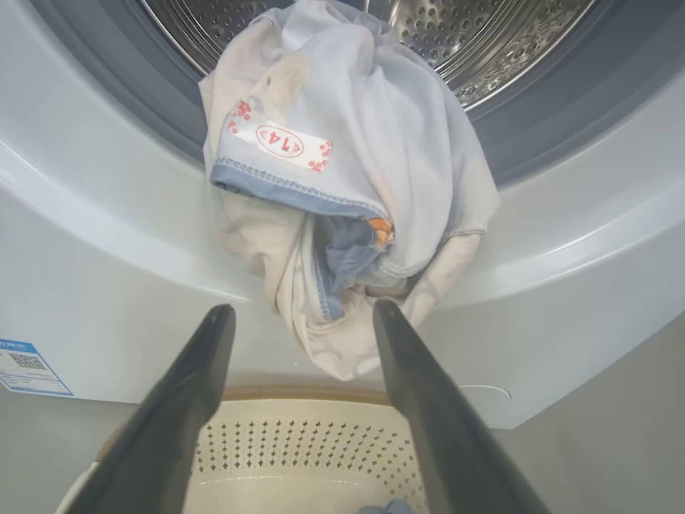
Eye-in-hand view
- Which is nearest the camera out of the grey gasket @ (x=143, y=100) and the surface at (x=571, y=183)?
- The grey gasket @ (x=143, y=100).
